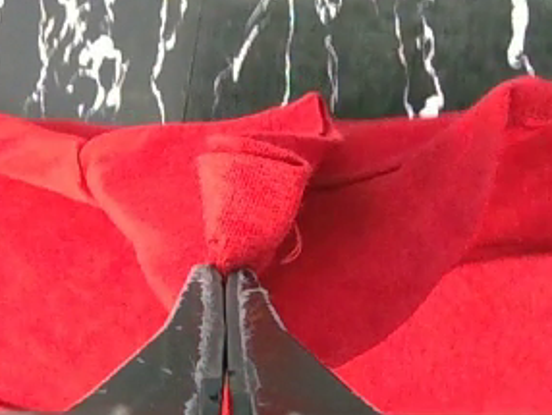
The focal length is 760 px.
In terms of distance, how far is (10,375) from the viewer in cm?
43.2

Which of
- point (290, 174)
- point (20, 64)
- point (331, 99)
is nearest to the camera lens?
point (290, 174)

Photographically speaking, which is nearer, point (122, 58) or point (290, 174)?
point (290, 174)

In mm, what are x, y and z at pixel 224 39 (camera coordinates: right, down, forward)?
(-26, -85, 381)

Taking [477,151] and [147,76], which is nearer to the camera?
[477,151]

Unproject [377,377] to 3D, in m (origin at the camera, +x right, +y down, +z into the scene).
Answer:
(0.043, 0.072, 0.327)

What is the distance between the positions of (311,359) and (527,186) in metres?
0.230

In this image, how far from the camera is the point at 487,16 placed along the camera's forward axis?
1.053 ft

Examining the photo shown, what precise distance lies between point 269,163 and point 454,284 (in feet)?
0.612

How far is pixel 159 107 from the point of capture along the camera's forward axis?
397mm

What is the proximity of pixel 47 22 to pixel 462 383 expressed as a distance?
307 millimetres

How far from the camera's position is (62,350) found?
414 millimetres

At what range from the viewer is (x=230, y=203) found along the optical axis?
0.148 m

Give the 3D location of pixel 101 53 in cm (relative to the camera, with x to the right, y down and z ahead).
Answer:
(-9.9, -8.7, 41.9)

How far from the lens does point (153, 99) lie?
400 millimetres

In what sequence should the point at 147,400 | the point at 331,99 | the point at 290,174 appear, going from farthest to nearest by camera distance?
the point at 331,99 → the point at 290,174 → the point at 147,400

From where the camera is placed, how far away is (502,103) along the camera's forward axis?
0.285 meters

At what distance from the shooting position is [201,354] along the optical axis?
0.099 meters

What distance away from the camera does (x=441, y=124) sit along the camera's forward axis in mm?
303

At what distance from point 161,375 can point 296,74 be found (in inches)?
11.18

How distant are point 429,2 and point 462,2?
1.5cm

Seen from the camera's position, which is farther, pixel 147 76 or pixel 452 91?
pixel 147 76

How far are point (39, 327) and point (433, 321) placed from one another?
0.226 m
